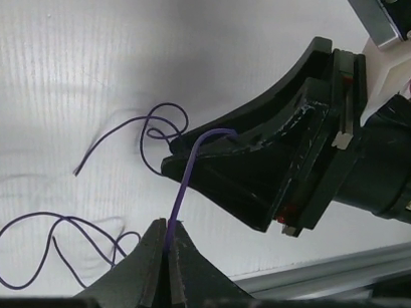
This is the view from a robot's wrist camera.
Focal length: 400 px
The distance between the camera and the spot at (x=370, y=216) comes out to 18.4 inches.
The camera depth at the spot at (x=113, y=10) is 10.4 inches.
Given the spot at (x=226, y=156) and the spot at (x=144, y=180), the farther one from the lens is the spot at (x=144, y=180).
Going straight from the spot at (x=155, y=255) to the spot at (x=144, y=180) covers 8.1 inches.
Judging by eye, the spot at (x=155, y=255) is 4.0 inches from the camera.
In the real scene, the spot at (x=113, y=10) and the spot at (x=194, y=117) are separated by 3.9 inches, point to point.
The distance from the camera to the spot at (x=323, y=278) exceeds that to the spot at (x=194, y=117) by 5.3 inches.
